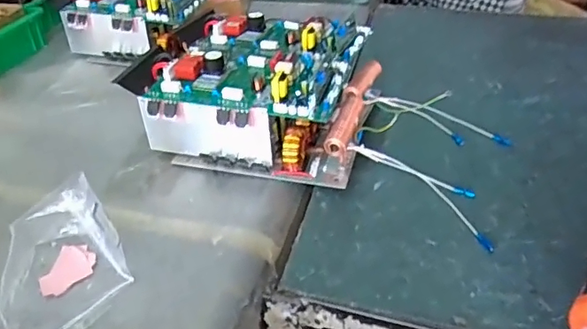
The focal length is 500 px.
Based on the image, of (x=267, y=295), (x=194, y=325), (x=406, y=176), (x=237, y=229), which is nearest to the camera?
(x=194, y=325)

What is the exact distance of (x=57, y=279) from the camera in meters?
0.492

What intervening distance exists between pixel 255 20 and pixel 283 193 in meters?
0.282

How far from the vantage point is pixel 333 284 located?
1.616ft

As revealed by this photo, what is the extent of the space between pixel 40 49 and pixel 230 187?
0.617m

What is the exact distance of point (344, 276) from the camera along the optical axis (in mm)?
501

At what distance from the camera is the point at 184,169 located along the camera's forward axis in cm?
63.2

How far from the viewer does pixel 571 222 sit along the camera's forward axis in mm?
583

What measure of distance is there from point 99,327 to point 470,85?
66.7cm

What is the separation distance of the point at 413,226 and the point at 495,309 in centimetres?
12.2

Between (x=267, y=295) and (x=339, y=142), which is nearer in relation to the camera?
(x=267, y=295)

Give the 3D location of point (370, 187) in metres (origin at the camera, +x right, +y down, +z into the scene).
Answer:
(0.092, 0.028, 0.613)

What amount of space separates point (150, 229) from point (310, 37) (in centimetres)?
32.7

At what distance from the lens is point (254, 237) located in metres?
0.538

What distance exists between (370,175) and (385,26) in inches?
20.60

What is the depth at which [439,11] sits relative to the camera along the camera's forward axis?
116.8 cm

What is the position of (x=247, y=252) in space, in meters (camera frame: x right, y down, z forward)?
(-0.048, 0.091, 0.519)

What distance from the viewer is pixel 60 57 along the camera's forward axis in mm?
916

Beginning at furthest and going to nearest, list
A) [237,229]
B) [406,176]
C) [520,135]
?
[520,135] > [406,176] > [237,229]

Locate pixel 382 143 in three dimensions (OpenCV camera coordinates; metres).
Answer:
(0.122, -0.029, 0.697)

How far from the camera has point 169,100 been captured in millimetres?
590

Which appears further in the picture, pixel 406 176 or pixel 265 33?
pixel 265 33

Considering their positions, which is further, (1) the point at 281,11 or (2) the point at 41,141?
(1) the point at 281,11
